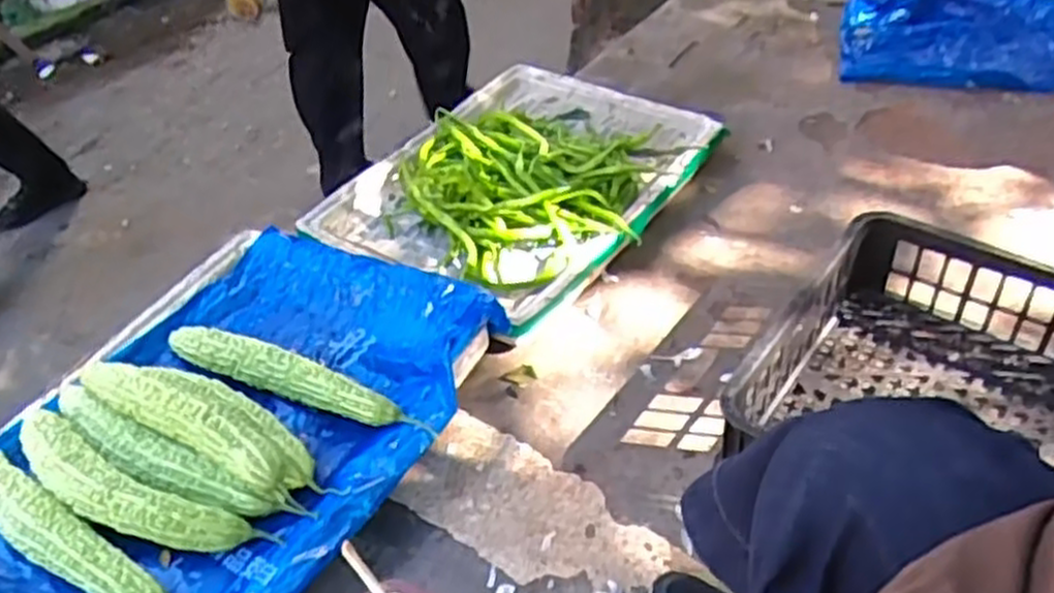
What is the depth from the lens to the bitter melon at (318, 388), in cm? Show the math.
Edges: (167, 342), (437, 433)
Physical size across the line of sight ≈ 35.0 cm
Apparent size = √((437 - 167)² + (433 - 342)²) = 285 px
Focal length ≈ 820 px
Distance from the camera = focal length · physical size / apparent size = 820 · 35.0 / 285 = 100.7 cm
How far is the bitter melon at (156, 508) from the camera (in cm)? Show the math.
Edges: (36, 410), (271, 540)
Physical size across the line of sight ≈ 29.3 cm
Apparent size = √((271 - 36)² + (540 - 410)²) = 269 px
Distance from the camera = focal length · physical size / apparent size = 820 · 29.3 / 269 = 89.3 cm
